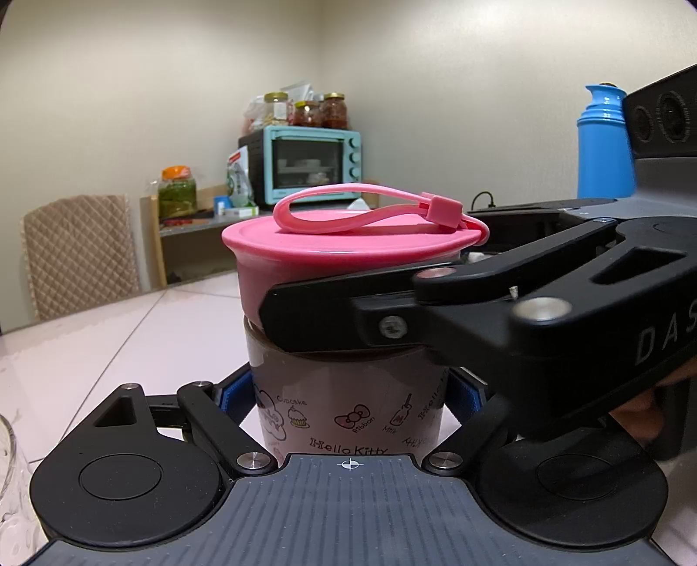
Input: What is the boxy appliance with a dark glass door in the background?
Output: It is a toaster oven.
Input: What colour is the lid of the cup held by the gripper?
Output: Pink
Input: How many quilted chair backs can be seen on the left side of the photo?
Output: One
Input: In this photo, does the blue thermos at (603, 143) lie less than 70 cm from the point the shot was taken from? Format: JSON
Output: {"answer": true}
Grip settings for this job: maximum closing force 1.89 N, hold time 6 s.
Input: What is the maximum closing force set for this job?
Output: The maximum closing force is 1.89 N.
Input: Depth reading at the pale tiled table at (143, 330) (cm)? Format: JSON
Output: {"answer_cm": 32.9}
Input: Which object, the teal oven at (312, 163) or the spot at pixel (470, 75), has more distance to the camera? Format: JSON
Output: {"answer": "teal oven at (312, 163)"}
